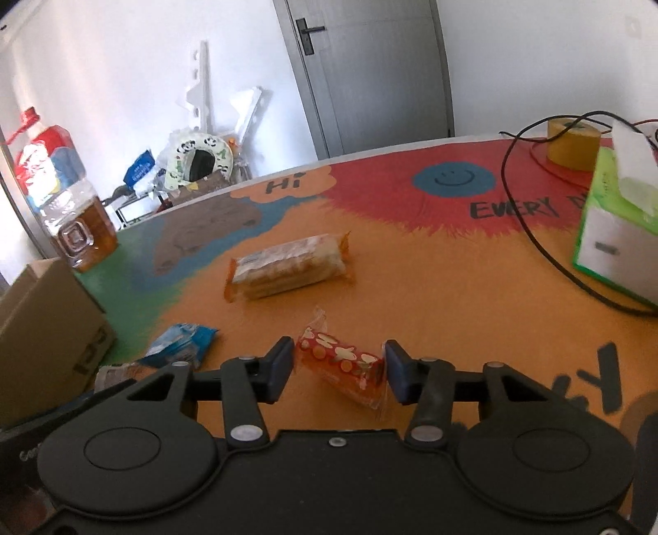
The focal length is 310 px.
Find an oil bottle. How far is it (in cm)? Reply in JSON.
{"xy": [78, 218], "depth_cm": 34.3}
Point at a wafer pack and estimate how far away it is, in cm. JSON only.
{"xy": [288, 268], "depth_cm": 22.3}
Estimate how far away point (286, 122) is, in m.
1.668
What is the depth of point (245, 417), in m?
0.062
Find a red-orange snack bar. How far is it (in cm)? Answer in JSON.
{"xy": [344, 362], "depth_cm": 12.5}
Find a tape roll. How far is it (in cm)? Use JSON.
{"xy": [574, 142], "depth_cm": 26.5}
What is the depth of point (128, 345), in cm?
23.4
